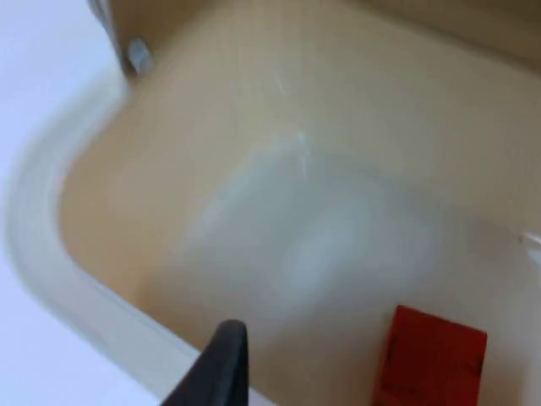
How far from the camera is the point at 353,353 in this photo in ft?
1.087

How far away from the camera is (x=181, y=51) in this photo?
0.981ft

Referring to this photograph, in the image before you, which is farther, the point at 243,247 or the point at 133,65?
the point at 243,247

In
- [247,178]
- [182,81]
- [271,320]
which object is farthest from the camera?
[247,178]

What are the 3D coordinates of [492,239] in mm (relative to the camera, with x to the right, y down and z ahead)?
(158, 16, 369)

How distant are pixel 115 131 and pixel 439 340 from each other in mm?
225

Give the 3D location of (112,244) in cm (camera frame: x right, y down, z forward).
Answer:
(-9.8, 1.6, 32.0)

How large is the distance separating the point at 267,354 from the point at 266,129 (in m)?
0.181

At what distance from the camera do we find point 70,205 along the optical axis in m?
0.277

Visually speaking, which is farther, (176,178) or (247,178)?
(247,178)

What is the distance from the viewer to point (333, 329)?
340mm

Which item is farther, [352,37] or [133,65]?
[352,37]

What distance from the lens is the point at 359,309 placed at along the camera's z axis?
34.7 centimetres

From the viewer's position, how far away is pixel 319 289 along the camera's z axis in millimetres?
355

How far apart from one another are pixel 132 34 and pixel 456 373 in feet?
0.846

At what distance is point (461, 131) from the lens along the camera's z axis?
33.5 centimetres

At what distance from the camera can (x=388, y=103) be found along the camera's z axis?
35.4 cm

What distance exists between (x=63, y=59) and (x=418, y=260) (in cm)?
37.7

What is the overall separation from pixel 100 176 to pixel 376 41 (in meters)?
0.185

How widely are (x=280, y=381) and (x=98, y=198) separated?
157mm

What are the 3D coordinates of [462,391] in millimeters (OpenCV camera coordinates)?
(110, 99, 297)

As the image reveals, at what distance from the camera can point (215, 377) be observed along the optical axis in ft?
0.273

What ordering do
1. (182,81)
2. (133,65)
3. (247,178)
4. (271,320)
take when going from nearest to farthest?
(133,65)
(182,81)
(271,320)
(247,178)
